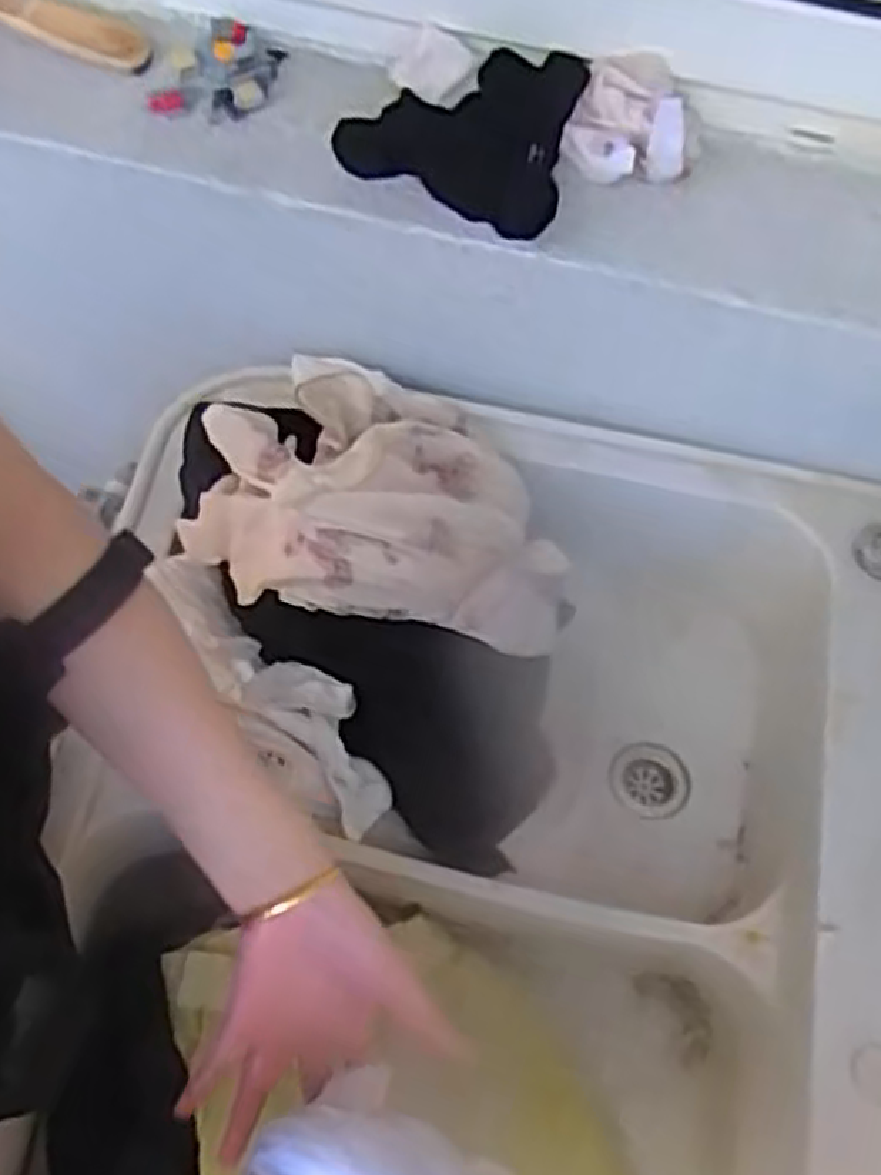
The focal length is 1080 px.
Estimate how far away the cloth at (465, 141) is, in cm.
72.9
